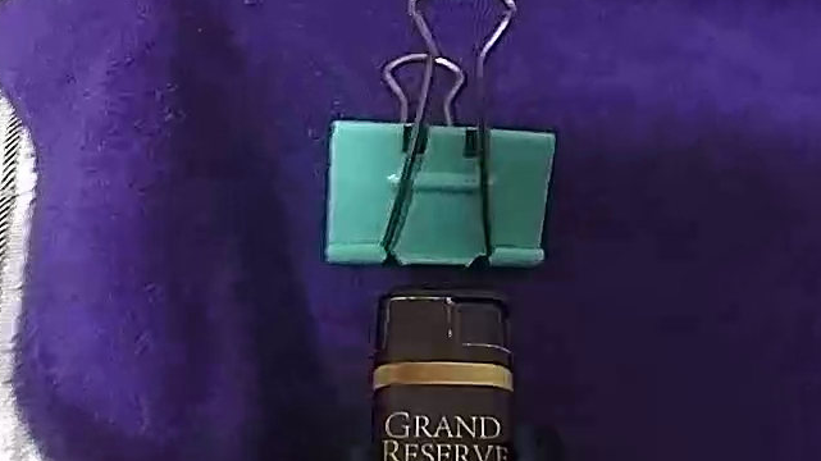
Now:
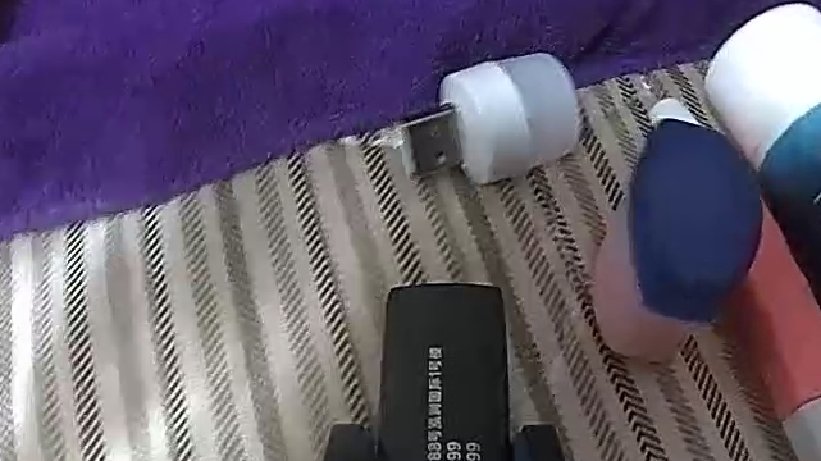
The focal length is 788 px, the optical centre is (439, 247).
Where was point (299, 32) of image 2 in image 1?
out of view
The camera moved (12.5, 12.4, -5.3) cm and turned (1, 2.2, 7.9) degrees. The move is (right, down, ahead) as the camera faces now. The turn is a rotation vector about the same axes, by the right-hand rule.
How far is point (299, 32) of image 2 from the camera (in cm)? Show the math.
Match in image 1: out of view, so can't triangulate
Depth ≈ 13.6 cm
